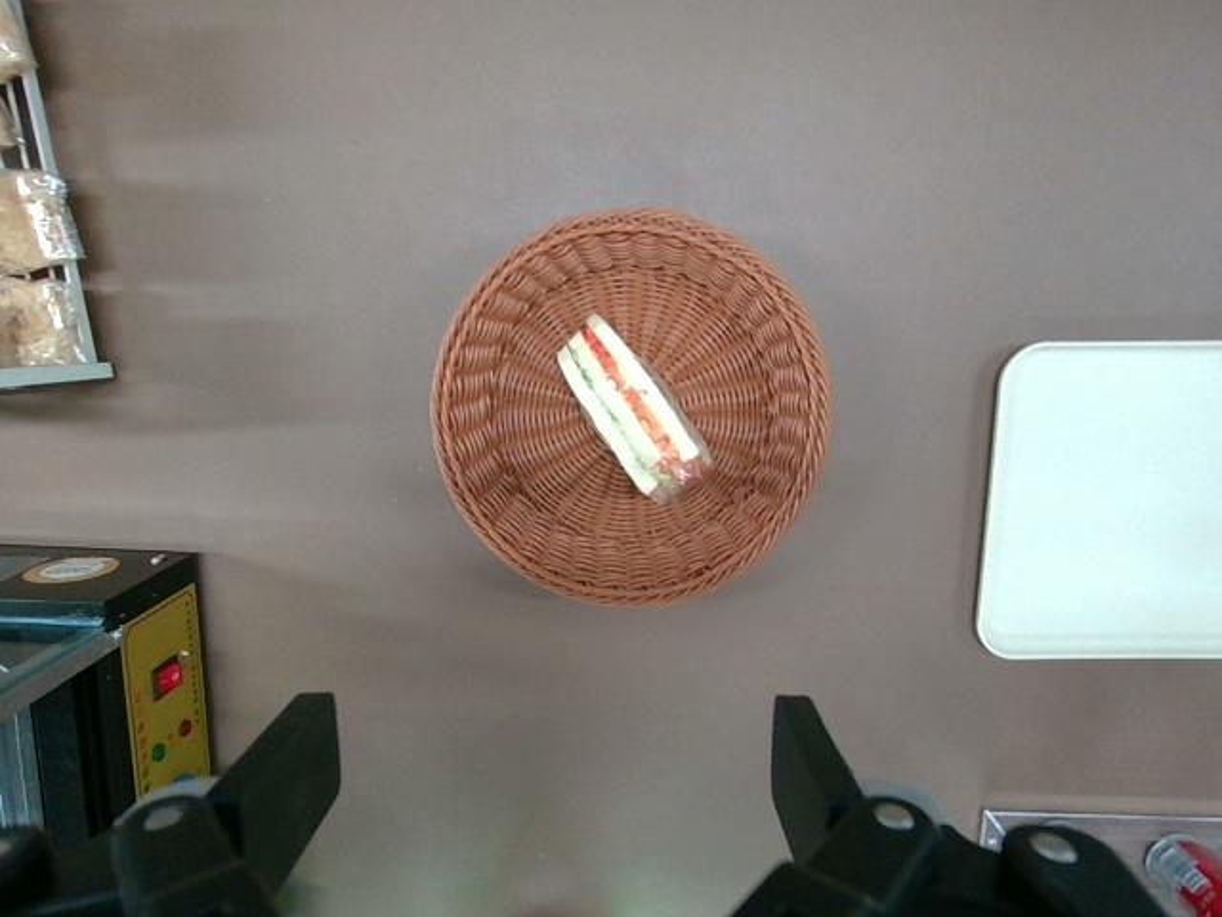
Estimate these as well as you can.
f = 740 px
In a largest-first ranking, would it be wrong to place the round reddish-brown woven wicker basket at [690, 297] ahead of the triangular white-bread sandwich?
no

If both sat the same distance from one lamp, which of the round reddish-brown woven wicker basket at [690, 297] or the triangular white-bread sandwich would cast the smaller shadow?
the triangular white-bread sandwich

